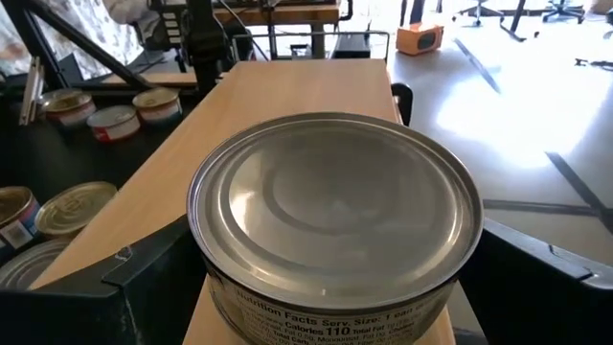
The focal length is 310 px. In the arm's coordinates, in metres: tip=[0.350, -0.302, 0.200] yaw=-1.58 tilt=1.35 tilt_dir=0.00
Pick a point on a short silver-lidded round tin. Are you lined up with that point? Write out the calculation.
Short silver-lidded round tin: at (335, 206)
Going straight down, the gripper lands at: (334, 225)
Gap right in the image: about -0.002 m
Gap up in the image: about -0.010 m (as if seen from straight overhead; perspective puts the point's pixel above the landing spot)
Image right, in the arm's axes = (cos(yaw), sin(yaw)) = (cos(-1.58), sin(-1.58)) = (-0.009, -1.000)
Image up, in the arm's axes = (-sin(yaw), cos(yaw)) = (1.000, -0.009)
Move = gap right * image right + gap up * image up = -0.002 * (-0.009, -1.000) + (-0.010) * (1.000, -0.009) = (-0.010, 0.002) m
New position = tip + move = (0.350, -0.302) + (-0.010, 0.002) = (0.340, -0.300) m
Length of the move = sqrt((-0.010)^2 + 0.002^2) = 0.010 m
Lined up (within 0.02 m)? 0.010 < 0.02, so yes
